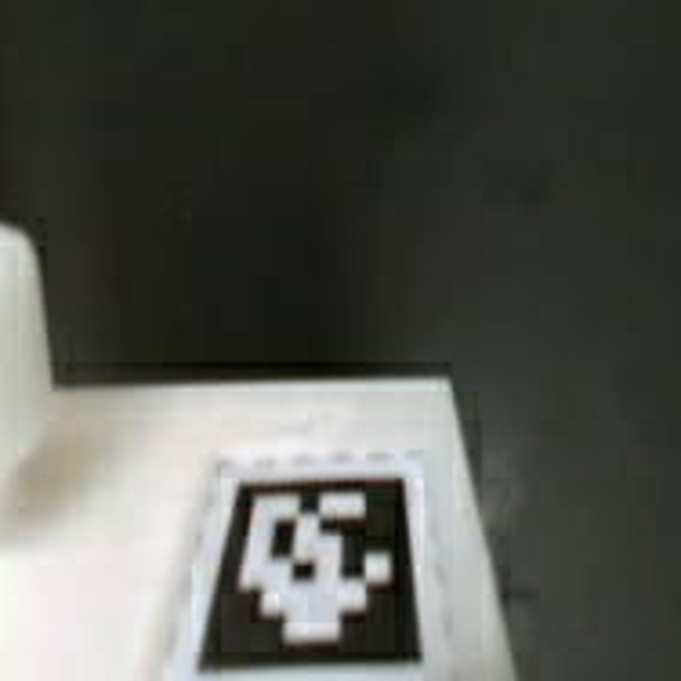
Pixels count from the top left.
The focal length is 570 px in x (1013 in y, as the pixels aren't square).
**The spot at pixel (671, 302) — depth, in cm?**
Close to 13.2 cm.

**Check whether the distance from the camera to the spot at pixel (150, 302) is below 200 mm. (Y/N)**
Y

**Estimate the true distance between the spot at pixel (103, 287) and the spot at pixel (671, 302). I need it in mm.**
Around 132 mm.

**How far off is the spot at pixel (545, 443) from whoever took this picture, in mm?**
Its depth is about 140 mm.

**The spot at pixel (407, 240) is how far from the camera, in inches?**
5.1 in.

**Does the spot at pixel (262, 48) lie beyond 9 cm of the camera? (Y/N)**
Y

